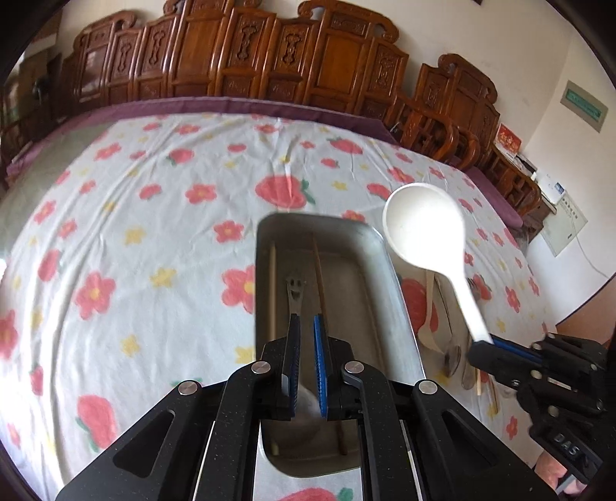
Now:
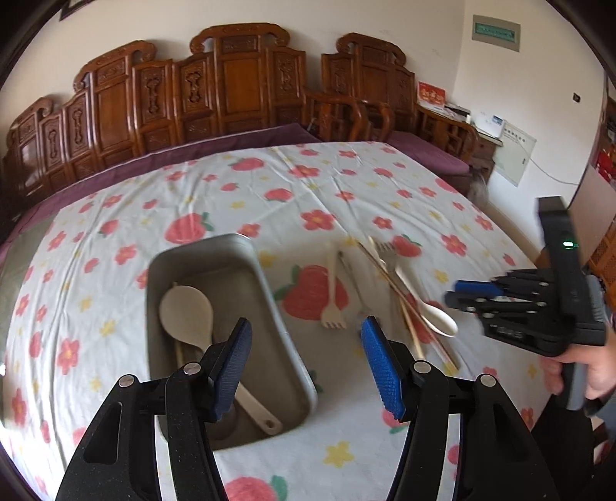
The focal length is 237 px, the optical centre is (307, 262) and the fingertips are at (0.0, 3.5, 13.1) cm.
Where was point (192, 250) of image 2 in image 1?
[311, 223]
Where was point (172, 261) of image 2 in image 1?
[282, 226]
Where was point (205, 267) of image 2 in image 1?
[309, 244]
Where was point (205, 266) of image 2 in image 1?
[310, 244]
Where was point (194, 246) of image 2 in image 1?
[313, 219]
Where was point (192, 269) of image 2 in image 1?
[293, 241]
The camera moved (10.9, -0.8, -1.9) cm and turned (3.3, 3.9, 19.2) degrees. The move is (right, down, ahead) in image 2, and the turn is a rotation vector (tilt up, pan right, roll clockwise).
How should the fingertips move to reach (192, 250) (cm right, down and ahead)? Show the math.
In image 1: (311, 223)
Lens distortion: too large to triangulate
Depth ≈ 24.7 cm
Right of the camera ≈ -13.1 cm
Down from the camera ≈ -1.3 cm
Offset = (right, down, depth) - fingertips = (-13.1, -1.3, 24.7) - (0.0, 3.5, 13.1) = (-13.1, -4.8, 11.6) cm
Between the fingers? no
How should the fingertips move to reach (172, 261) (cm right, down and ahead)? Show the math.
In image 1: (282, 226)
Lens distortion: too large to triangulate
Depth ≈ 24.1 cm
Right of the camera ≈ -15.5 cm
Down from the camera ≈ -0.2 cm
Offset = (right, down, depth) - fingertips = (-15.5, -0.2, 24.1) - (0.0, 3.5, 13.1) = (-15.5, -3.7, 11.0) cm
Between the fingers? no
